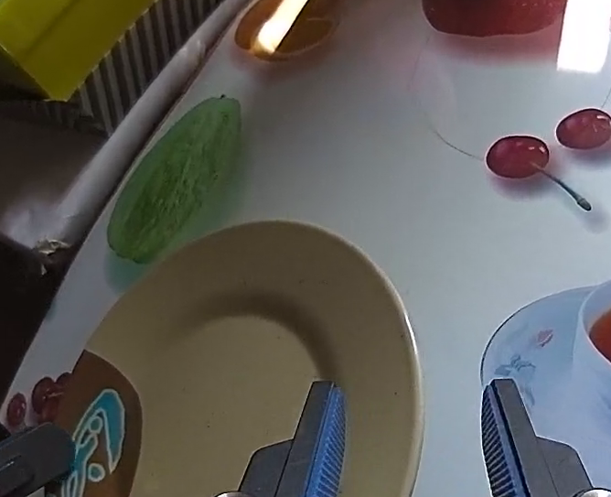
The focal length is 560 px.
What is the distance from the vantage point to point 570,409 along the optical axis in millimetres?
128

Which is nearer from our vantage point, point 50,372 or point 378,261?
point 378,261

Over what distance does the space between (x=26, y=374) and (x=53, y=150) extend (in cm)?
17.1

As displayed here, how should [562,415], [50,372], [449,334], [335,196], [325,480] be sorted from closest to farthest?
1. [325,480]
2. [562,415]
3. [449,334]
4. [335,196]
5. [50,372]

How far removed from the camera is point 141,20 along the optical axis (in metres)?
0.314

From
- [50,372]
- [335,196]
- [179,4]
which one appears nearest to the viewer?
[335,196]

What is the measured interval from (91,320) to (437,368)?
6.38 inches

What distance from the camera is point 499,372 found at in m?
0.143

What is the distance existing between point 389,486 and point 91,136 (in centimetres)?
29.8

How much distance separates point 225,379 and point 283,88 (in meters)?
0.140

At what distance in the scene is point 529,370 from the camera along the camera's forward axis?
0.139 metres

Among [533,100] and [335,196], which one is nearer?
[533,100]

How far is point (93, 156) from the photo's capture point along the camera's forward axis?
32.3 centimetres

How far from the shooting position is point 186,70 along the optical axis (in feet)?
1.128

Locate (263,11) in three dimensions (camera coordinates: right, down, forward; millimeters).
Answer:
(-28, -134, 302)

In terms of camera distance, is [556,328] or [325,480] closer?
[325,480]

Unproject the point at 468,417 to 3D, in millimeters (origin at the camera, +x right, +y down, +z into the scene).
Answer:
(43, 46, 141)

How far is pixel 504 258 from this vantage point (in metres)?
0.158

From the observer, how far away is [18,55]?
0.305 m

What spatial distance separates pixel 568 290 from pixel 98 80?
27.8 centimetres

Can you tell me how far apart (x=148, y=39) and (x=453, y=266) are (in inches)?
9.87

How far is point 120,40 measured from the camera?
308 mm

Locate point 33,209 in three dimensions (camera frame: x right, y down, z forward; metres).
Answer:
(-0.178, -0.025, 0.335)
